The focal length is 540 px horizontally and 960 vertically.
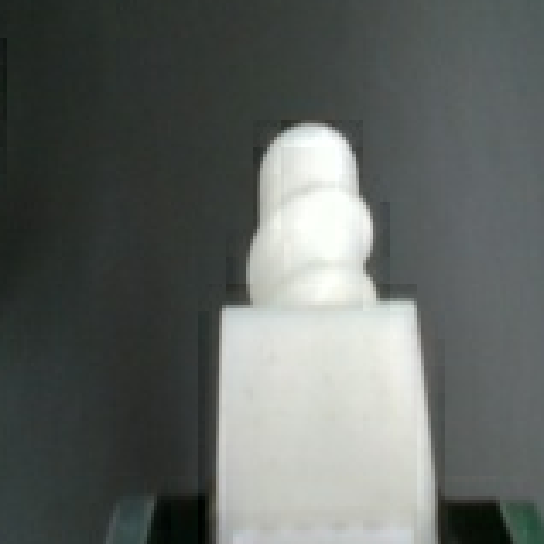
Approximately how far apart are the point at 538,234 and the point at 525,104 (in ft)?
0.090

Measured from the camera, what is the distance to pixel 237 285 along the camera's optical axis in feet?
0.589

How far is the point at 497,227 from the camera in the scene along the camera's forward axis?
0.617 ft

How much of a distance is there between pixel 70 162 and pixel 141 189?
24 millimetres

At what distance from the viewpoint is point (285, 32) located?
19.0cm

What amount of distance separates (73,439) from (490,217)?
0.477 ft

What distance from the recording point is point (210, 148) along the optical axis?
184mm

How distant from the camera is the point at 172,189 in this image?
7.15 inches

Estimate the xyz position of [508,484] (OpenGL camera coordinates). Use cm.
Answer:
(7.8, -4.0, -17.9)

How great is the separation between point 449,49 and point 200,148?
0.092 metres

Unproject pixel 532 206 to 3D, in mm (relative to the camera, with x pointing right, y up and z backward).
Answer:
(92, 13, -190)

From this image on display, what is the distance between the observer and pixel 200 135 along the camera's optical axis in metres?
0.184

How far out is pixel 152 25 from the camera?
7.37 inches

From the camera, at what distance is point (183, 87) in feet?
0.610

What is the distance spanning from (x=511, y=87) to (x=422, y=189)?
4.1 centimetres

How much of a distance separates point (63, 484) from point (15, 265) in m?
0.042

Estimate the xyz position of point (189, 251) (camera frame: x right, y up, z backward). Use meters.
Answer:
(-0.027, 0.004, -0.180)

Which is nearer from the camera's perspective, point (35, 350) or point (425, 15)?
point (35, 350)

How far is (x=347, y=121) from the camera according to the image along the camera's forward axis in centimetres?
18.9
